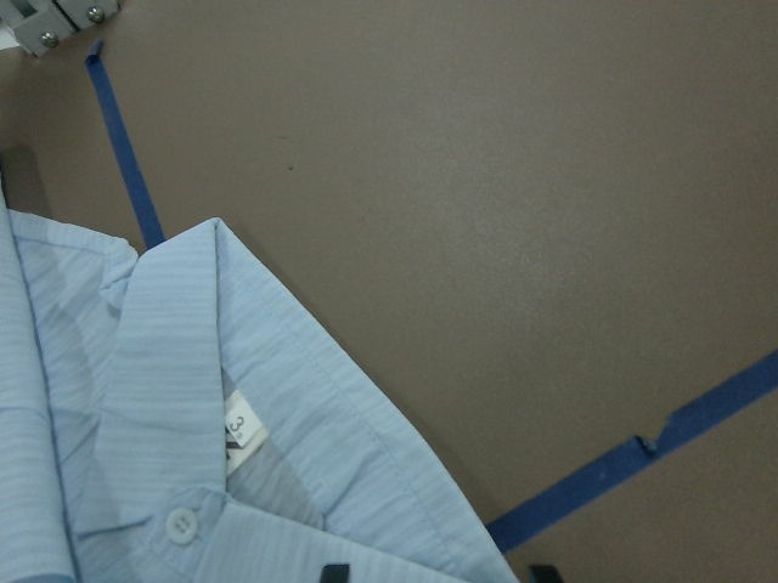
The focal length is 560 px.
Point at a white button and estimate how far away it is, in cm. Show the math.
Pixel: (182, 521)
Opposite edges: (182, 508), (182, 544)
Size in pixels = 544 - 508 = 36 px
Real size ≈ 1.2 cm
Distance = focal length * real size / size in pixels = 560 * 1.2 / 36 = 18.7 cm
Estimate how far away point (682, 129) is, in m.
0.23
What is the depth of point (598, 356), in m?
0.20
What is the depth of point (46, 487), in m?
0.22
